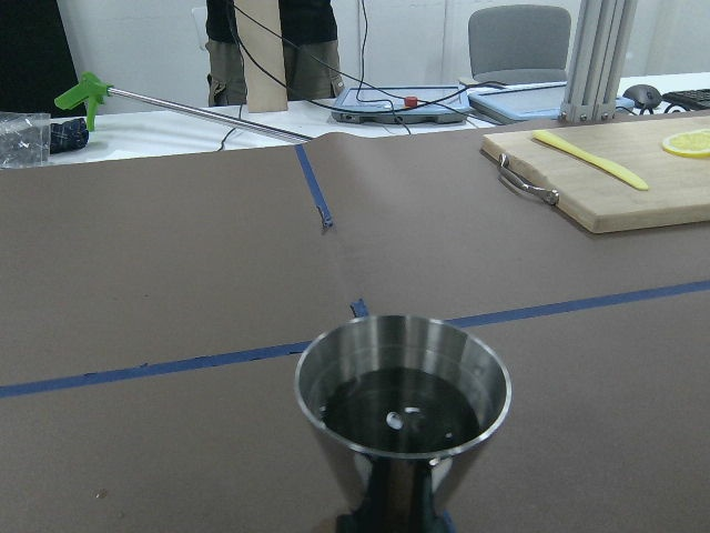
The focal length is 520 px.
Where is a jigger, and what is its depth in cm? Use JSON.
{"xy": [403, 396], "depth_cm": 20.9}
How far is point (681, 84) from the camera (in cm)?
136.8
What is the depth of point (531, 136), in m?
0.605
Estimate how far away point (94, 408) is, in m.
0.279
